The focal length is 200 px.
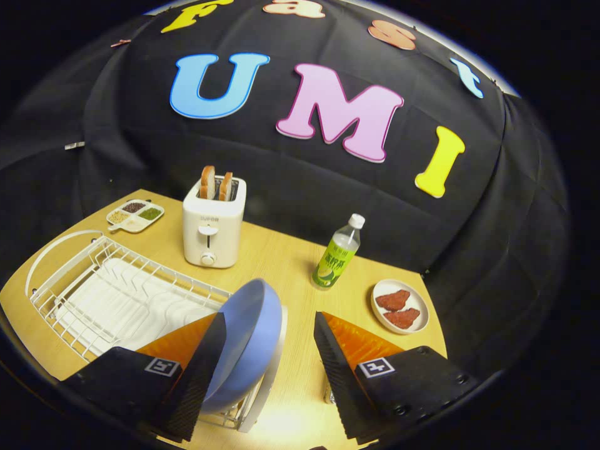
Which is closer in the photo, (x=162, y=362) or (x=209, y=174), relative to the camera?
(x=162, y=362)

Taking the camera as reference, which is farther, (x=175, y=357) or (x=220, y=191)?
(x=220, y=191)

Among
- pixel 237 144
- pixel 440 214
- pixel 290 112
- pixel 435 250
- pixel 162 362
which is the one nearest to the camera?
pixel 162 362

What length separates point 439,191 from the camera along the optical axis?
2.032 ft

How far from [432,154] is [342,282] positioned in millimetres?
564

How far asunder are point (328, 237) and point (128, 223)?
643mm

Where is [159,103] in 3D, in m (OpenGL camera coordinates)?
(-0.447, 0.484, -0.441)

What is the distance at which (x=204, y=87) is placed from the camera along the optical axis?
1.420 feet

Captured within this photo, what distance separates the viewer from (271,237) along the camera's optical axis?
23.68 inches

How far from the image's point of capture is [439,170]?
0.579m

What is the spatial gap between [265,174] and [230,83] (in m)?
0.359

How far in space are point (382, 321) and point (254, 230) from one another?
45.6 centimetres

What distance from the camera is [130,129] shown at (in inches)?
18.78

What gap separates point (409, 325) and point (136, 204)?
893 mm

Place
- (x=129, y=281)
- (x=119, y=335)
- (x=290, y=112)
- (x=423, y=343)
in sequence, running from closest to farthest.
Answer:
(x=119, y=335) < (x=129, y=281) < (x=423, y=343) < (x=290, y=112)

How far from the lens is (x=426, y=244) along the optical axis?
74.2cm

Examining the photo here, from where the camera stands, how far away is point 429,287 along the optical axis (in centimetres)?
83.1

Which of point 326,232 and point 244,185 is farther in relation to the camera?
point 326,232

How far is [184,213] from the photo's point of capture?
1.098ft

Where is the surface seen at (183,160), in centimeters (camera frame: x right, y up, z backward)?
(-37.6, 25.0, -56.6)

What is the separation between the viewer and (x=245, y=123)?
1.675 ft

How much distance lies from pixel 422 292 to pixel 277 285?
488 mm

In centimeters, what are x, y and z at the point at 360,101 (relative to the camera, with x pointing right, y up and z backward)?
(18.9, 41.0, -47.2)
